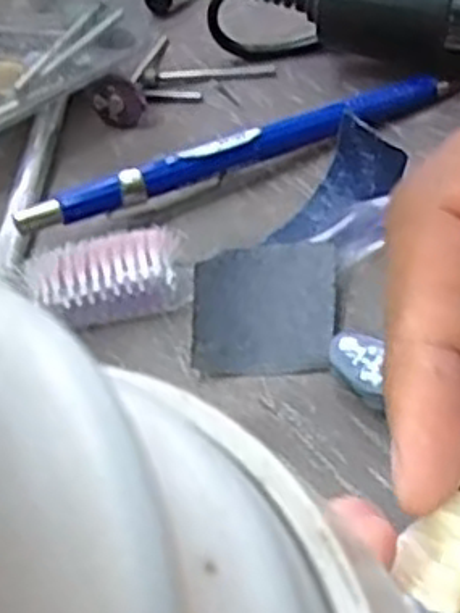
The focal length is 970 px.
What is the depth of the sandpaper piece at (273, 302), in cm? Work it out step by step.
Opposite edges: (192, 309), (337, 309)
Actual span parallel to the image plane: about 3.3 cm
Apparent span = 337 - 192 = 145 px
Distance from the camera = focal length * actual span / apparent span = 970 * 3.3 / 145 = 22.1 cm
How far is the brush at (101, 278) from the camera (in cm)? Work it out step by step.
Opposite edges: (12, 284), (179, 250)
Actual span parallel to the image plane: about 4.1 cm
Apparent span = sqrt((179 - 12)^2 + (284 - 250)^2) = 170 px
Distance from the camera = focal length * actual span / apparent span = 970 * 4.1 / 170 = 23.4 cm
